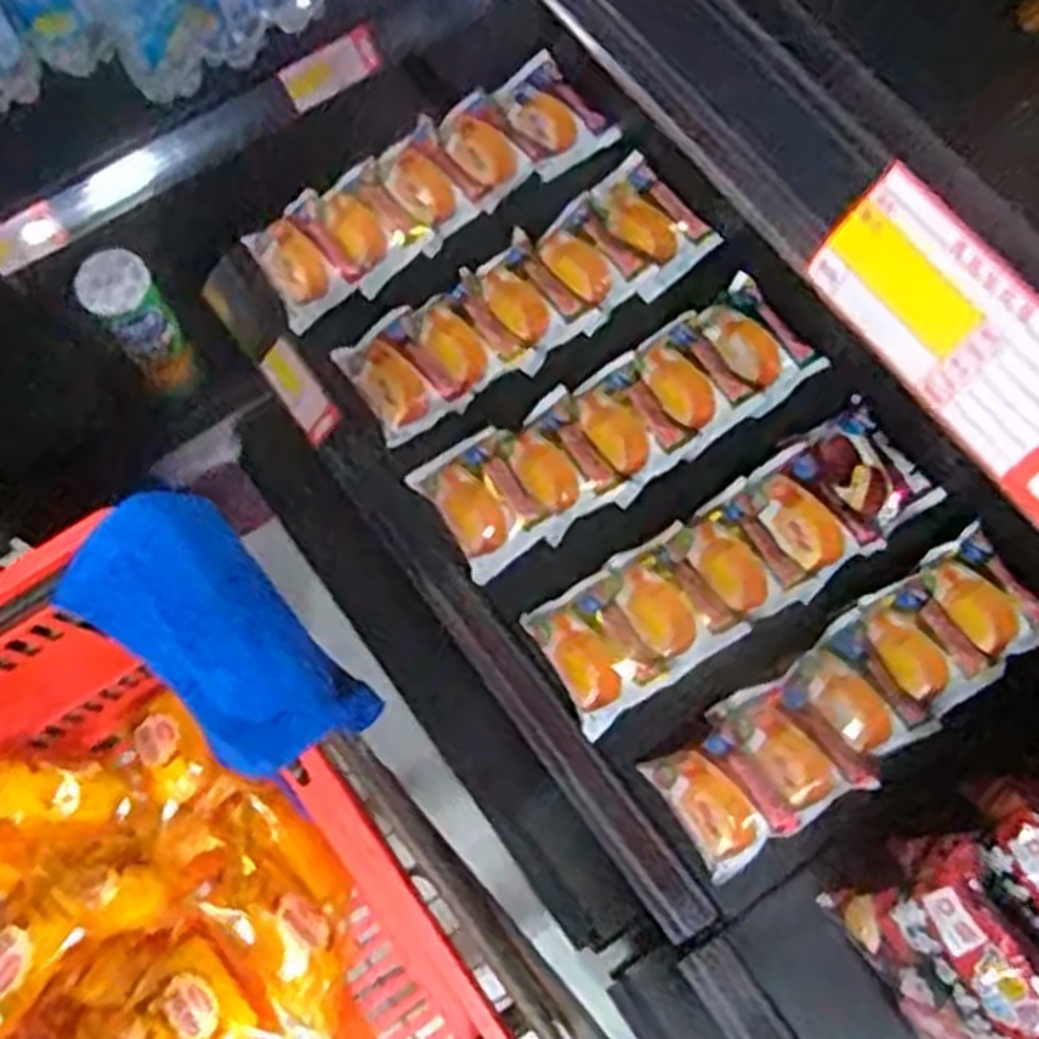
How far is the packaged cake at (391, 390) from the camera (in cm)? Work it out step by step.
Endpoints: (351, 346), (412, 438)
Real span ≈ 8.8 cm
Span in the image = √((412 - 351)² + (438 - 346)²) = 110 px
Focal length ≈ 1090 px
Depth = focal length × real span / span in the image = 1090 × 8.8 / 110 = 87.2 cm
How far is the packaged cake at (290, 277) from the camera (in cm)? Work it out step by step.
Endpoints: (249, 234), (319, 319)
Real span ≈ 9.2 cm
Span in the image = √((319 - 249)² + (319 - 234)²) = 110 px
Depth = focal length × real span / span in the image = 1090 × 9.2 / 110 = 91.2 cm
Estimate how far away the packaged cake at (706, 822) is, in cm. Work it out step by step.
Endpoints: (663, 756), (741, 871)
Real span ≈ 9.9 cm
Span in the image = √((741 - 663)² + (871 - 756)²) = 139 px
Depth = focal length × real span / span in the image = 1090 × 9.9 / 139 = 77.6 cm
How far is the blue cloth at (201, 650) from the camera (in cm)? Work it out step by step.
Endpoints: (119, 502), (361, 731)
Real span ≈ 15.9 cm
Span in the image = √((361 - 119)² + (731 - 502)²) = 333 px
Depth = focal length × real span / span in the image = 1090 × 15.9 / 333 = 52.0 cm
